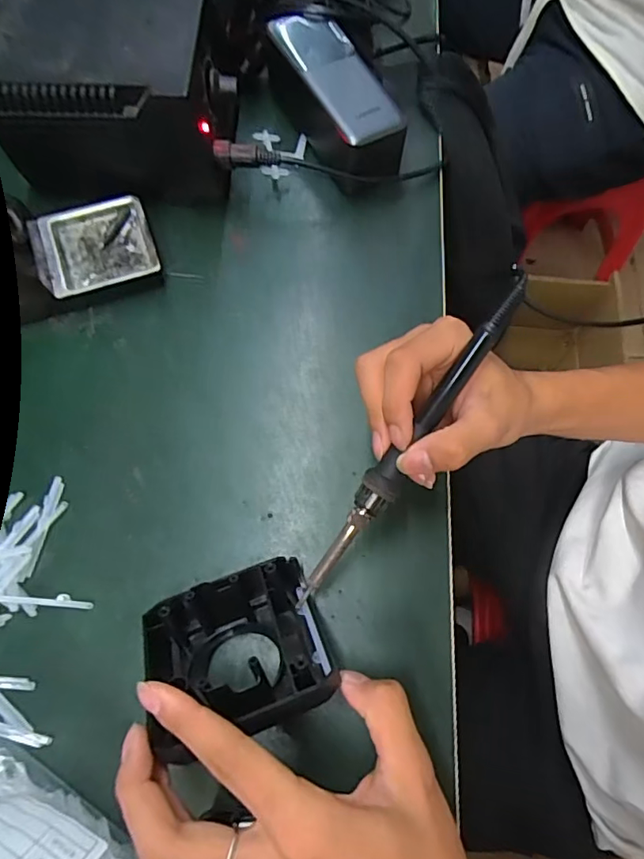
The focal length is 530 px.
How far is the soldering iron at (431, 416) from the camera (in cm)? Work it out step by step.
Opposite edges: (523, 297), (304, 584)
Real size across the line of sight ≈ 20.2 cm
Apparent size = √((523 - 304)² + (584 - 297)²) = 361 px
Distance = focal length · real size / apparent size = 530 · 20.2 / 361 = 29.7 cm
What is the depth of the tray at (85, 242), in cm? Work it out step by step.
Opposite edges: (34, 263), (152, 235)
Real size across the line of sight ≈ 8.7 cm
Apparent size = √((152 - 34)² + (263 - 235)²) = 121 px
Distance = focal length · real size / apparent size = 530 · 8.7 / 121 = 38.1 cm
